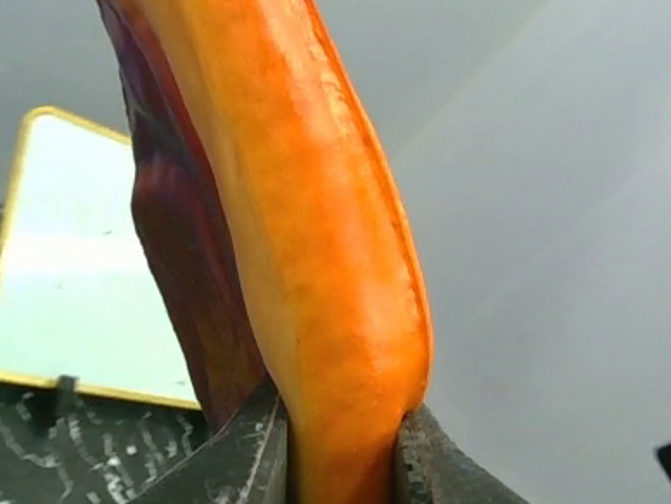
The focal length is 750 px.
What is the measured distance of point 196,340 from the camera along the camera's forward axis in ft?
0.51

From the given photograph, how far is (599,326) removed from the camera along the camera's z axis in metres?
0.82

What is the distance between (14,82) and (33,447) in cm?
29.6

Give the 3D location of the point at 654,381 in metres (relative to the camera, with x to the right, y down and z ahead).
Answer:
(0.342, 0.139, 0.782)

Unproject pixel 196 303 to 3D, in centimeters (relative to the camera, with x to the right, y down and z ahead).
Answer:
(-2.8, 1.1, 15.0)

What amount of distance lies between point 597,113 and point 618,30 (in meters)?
0.09

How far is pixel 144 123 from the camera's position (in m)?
0.14

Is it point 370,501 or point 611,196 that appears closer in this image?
point 370,501

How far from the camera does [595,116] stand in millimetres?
852

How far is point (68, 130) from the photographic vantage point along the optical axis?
593 mm

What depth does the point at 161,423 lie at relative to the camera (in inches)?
25.09

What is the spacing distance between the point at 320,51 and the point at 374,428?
59 mm

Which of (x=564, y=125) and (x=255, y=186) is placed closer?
(x=255, y=186)

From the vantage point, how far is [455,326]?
93.7 cm

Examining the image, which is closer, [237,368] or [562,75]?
[237,368]

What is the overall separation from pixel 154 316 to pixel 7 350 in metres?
0.12

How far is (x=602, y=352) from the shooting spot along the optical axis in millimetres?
820
